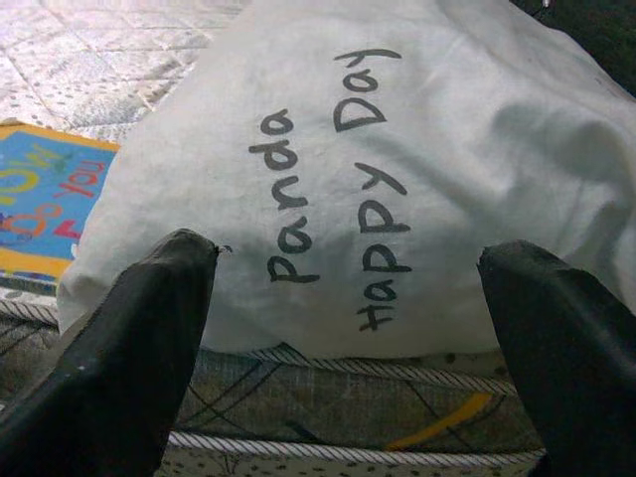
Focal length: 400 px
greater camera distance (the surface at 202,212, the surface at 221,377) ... The surface at 221,377
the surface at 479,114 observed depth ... 17.3 centimeters
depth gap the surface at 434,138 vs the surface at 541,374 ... 9.6 centimeters
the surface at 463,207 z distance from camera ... 16.5 centimeters
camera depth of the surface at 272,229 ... 17.5 centimeters
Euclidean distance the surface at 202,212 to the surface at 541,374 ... 14.6 centimeters
